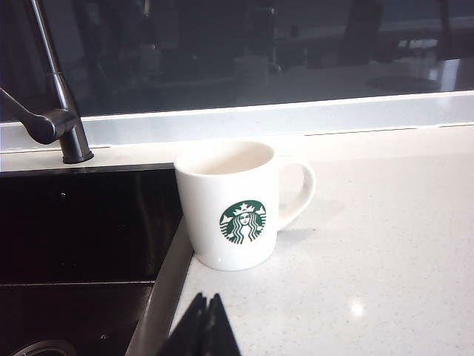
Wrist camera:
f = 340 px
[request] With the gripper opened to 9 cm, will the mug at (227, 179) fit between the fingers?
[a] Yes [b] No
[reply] b
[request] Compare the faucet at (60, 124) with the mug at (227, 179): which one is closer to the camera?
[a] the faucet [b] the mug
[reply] b
